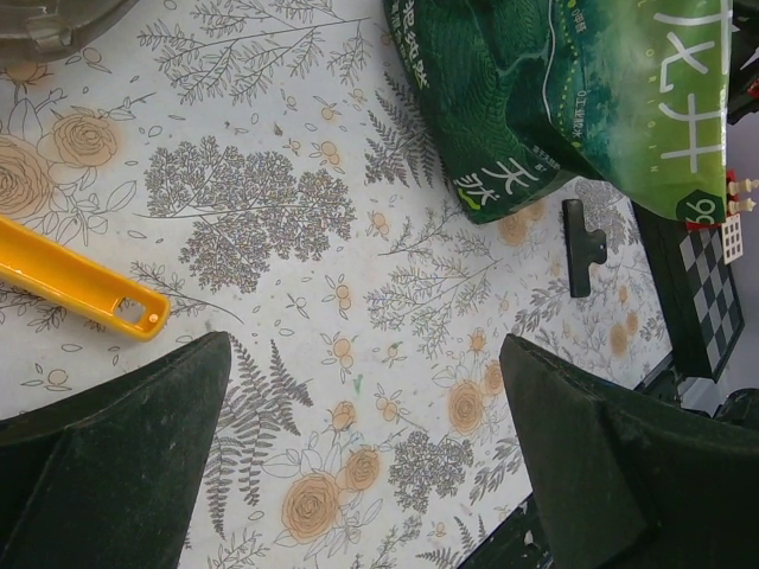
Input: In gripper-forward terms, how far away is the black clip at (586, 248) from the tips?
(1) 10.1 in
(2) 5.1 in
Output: 1
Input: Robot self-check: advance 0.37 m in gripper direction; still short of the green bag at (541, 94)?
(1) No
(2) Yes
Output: 1
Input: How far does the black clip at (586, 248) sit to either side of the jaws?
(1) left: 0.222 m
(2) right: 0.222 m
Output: 2
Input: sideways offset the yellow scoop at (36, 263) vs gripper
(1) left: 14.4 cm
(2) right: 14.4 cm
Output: 1
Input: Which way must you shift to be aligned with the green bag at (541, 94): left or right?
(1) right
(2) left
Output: 1
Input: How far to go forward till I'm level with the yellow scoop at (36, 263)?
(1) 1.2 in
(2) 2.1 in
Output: 2
